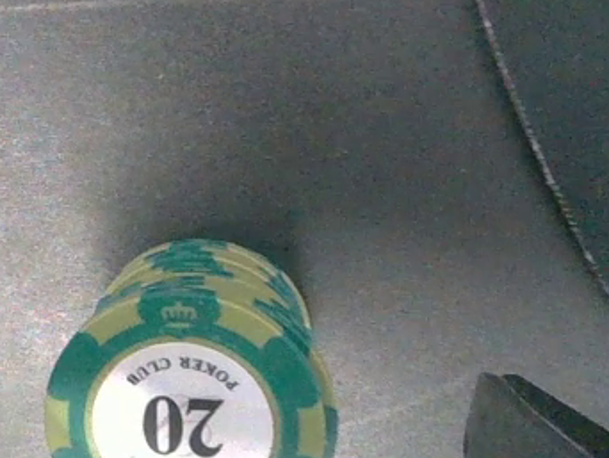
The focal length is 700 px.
Which is the more distant of pixel (152, 408) and pixel (419, 130)? Pixel (419, 130) lies farther out.
Which is the more distant of pixel (535, 134) and pixel (271, 421)? Pixel (535, 134) lies farther out.
Need depth of pixel (353, 446) from the camera. Use centimeters. No need to be exact. 15 centimeters, roughly.
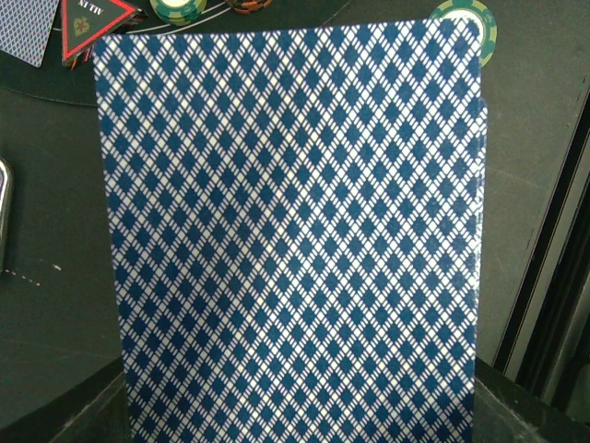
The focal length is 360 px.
Which is the more distant of pixel (35, 276) and pixel (132, 324)? Pixel (35, 276) lies farther out.
Which is the more distant of pixel (62, 252) and pixel (82, 385)? Pixel (62, 252) lies farther out.
Need depth of pixel (23, 237) from the camera. Use centimeters. No need to be exact. 27 centimeters, roughly.
